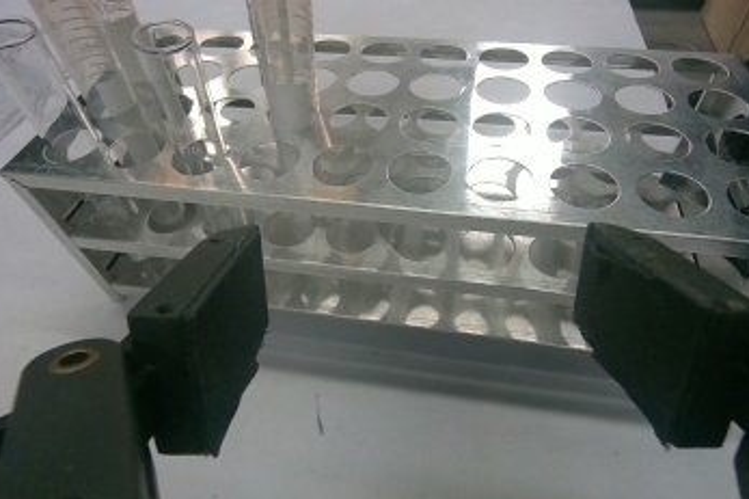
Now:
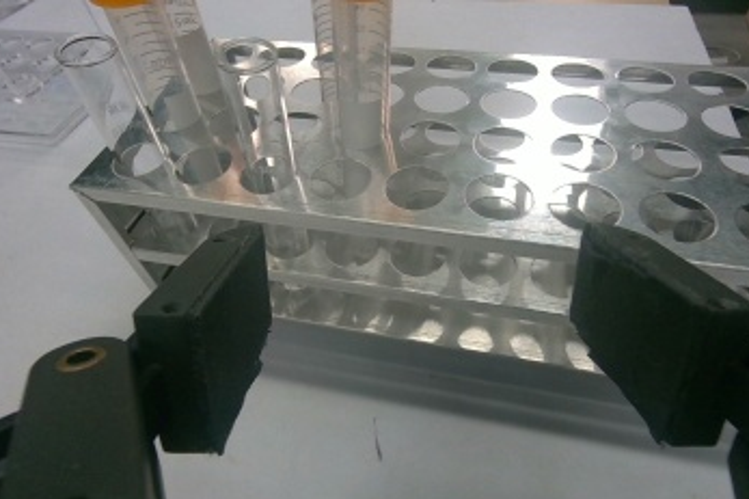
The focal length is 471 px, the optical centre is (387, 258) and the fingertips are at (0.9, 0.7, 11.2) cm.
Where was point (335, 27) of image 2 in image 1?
[257, 10]
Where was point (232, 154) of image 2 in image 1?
[165, 138]
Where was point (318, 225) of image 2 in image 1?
[259, 205]
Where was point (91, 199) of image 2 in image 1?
[24, 186]
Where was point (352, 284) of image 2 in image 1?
[303, 264]
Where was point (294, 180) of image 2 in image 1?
[226, 161]
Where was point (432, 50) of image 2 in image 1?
[365, 37]
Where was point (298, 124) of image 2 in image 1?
[237, 110]
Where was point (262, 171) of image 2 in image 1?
[194, 153]
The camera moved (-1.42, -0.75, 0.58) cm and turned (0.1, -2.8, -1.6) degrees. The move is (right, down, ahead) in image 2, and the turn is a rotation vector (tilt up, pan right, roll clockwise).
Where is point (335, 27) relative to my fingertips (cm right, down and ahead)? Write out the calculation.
In image 1: (257, 10)
Lens distortion: small
Corrected for the turn = (257, 10) rotated by (-0.1, 2.8, 1.6) degrees = (288, 11)
Disparity in x = 288 − 335 = -47 px
Pixels from centre = 288 − 387 = -99 px
Depth = (focal length × move right − pixels from centre × move ahead) ÷ disparity = (471 × (-1.42) − (-99) × 0.58) ÷ (-47) = (-668.82 − (-57.42)) ÷ (-47) = -611.4 ÷ (-47) = 13.0 cm
Right of the camera = (x − centre x) × depth ÷ focal length = (335 − 387) × 13.0 ÷ 471 = -1.4 cm
Down from the camera = (y − centre y) × depth ÷ focal length = (27 − 258) × 13.0 ÷ 471 = -6.4 cm
From the fingertips = (right, down, depth) − fingertips = (-1.4, -6.4, 13.0) − (0.9, 0.7, 11.2) = (-2.3, -7.1, 1.8) cm
Would closing now pinch that exact spot? no
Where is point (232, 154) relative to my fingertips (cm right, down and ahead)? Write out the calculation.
In image 1: (165, 138)
Lens distortion: small
Corrected for the turn = (165, 138) rotated by (-0.1, 2.8, 1.6) degrees = (196, 136)
Disparity in x = 196 − 232 = -36 px
Pixels from centre = 196 − 387 = -191 px
Depth = (focal length × move right − pixels from centre × move ahead) ÷ disparity = (471 × (-1.42) − (-191) × 0.58) ÷ (-36) = (-668.82 − (-110.78)) ÷ (-36) = -558.04 ÷ (-36) = 15.5 cm
Right of the camera = (x − centre x) × depth ÷ focal length = (232 − 387) × 15.5 ÷ 471 = -5.1 cm
Down from the camera = (y − centre y) × depth ÷ focal length = (154 − 258) × 15.5 ÷ 471 = -3.4 cm
From the fingertips = (right, down, depth) − fingertips = (-5.1, -3.4, 15.5) − (0.9, 0.7, 11.2) = (-6.0, -4.1, 4.3) cm
Would closing now pinch that exact spot? no
